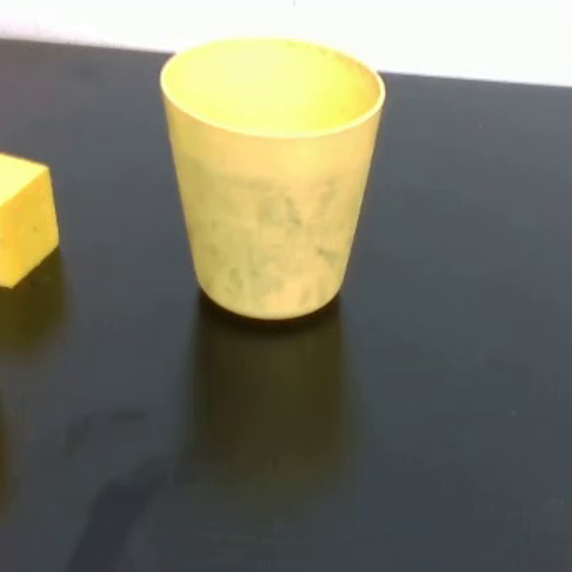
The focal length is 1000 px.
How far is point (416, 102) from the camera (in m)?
0.536
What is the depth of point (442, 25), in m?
0.573
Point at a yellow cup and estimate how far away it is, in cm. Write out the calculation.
Position in the image: (274, 117)
Edge pixels: (272, 39), (272, 317)
Size in pixels = 317 - 39 = 278 px
Actual size: about 10.6 cm
Distance from the camera = focal length * actual size / size in pixels = 1000 * 10.6 / 278 = 38.1 cm
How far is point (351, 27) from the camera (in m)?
0.572
